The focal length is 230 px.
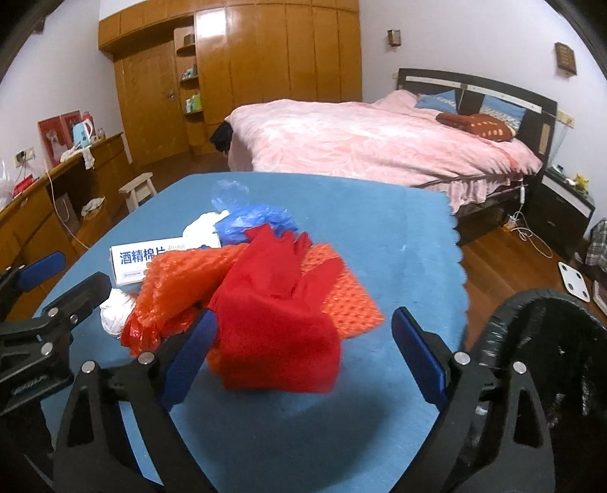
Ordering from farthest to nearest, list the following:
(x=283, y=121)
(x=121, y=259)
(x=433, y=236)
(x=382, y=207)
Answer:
1. (x=283, y=121)
2. (x=382, y=207)
3. (x=433, y=236)
4. (x=121, y=259)

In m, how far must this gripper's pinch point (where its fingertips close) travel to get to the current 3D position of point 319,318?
0.015

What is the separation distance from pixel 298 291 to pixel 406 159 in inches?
24.29

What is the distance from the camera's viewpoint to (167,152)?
2.818 meters

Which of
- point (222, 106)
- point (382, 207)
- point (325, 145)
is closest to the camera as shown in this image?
point (382, 207)

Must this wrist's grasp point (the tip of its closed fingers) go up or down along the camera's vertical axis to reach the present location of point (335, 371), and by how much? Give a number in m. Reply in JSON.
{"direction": "down", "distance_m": 0.046}

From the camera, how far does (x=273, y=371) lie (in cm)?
13.3

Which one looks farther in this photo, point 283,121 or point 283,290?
point 283,121

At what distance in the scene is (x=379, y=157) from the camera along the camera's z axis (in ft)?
1.959

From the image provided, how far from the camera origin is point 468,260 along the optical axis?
90.7 cm

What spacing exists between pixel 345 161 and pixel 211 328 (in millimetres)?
569

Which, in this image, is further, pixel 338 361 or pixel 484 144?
pixel 484 144

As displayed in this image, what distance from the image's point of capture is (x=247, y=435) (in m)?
0.113

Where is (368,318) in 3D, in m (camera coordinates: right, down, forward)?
(0.049, 0.054, 0.169)

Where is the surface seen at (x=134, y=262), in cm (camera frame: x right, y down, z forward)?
(-13.2, 1.1, 14.5)

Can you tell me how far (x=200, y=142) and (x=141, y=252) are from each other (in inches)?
125.41

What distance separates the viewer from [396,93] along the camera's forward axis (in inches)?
75.20

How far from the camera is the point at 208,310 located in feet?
0.341

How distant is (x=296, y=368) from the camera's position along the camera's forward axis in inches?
5.37

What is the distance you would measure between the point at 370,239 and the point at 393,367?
0.524 ft

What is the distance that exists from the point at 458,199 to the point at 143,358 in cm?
98.5

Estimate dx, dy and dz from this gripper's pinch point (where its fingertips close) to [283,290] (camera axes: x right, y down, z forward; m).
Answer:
(-0.016, -0.008, 0.025)

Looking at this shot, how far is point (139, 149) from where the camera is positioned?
2589 mm

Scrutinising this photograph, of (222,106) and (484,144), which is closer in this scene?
(484,144)

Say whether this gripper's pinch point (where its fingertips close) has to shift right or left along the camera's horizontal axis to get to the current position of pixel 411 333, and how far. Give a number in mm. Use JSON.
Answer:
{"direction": "right", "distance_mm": 43}

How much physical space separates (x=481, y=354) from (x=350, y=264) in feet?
0.517

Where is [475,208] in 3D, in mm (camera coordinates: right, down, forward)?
(752, -178, 816)
